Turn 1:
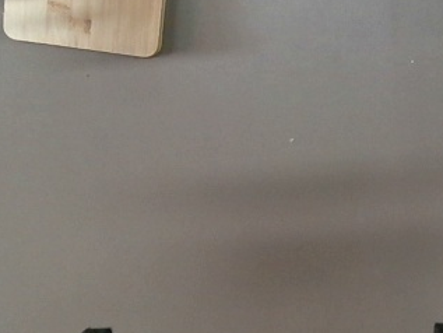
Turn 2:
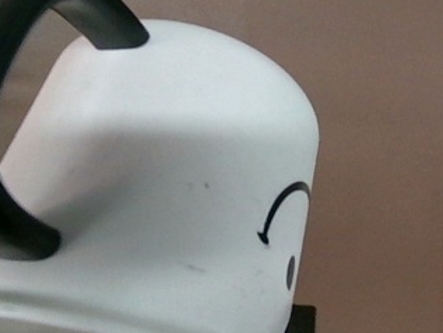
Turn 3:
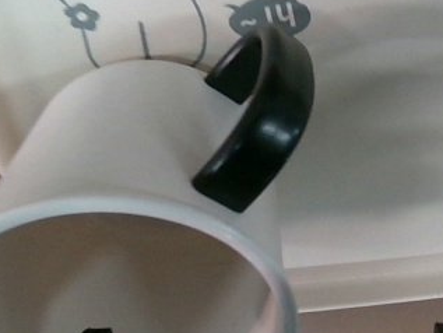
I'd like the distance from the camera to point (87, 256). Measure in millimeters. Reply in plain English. 210 mm from the camera.
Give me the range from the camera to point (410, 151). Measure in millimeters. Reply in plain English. It's about 219 mm away.
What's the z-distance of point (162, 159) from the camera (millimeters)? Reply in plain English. Depth: 142 mm.
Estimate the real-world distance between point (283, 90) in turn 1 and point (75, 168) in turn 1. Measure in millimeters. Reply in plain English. Just about 238 mm.
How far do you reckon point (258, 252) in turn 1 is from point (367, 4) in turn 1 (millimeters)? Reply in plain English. Somewhere around 282 mm.
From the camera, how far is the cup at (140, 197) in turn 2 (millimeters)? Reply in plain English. Around 122 mm.
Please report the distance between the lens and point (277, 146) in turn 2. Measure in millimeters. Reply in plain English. Somewhere near 141 mm.
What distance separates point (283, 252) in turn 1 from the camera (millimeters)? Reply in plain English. Looks like 584 mm.
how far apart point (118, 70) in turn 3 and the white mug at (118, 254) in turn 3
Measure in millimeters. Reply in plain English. About 71 mm.
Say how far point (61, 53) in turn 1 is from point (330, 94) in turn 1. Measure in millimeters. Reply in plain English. It's about 282 mm.
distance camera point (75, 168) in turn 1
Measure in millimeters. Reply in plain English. Roughly 612 mm from the viewpoint.
